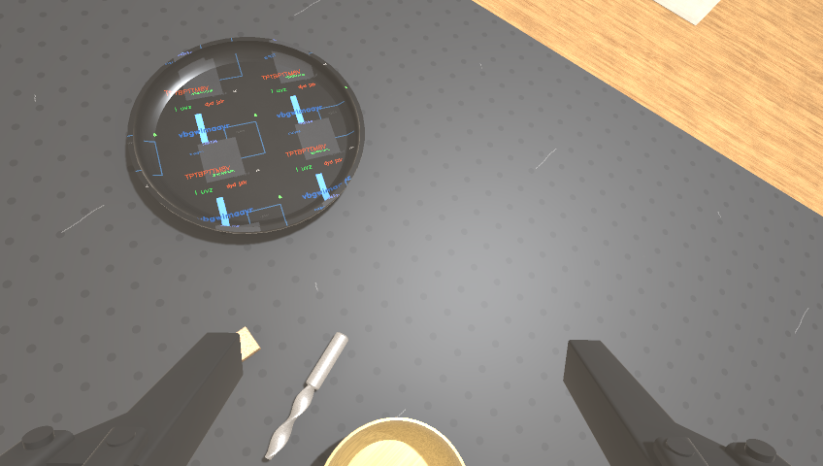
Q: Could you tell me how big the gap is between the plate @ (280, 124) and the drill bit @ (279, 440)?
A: approx. 7.6 centimeters
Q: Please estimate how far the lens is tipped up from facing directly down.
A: approx. 23°
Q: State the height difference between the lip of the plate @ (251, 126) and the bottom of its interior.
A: approx. 1.2 centimeters
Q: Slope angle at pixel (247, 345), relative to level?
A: approx. 1°
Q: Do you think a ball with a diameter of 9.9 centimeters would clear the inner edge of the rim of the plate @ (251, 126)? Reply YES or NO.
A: YES
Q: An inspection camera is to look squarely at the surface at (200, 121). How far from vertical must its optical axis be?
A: approx. 0°
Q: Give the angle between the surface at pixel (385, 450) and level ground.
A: approx. 0°
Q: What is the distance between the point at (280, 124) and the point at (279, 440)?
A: approx. 21.3 centimeters
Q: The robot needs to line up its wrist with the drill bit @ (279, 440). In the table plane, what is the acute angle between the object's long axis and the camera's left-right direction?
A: approx. 61°
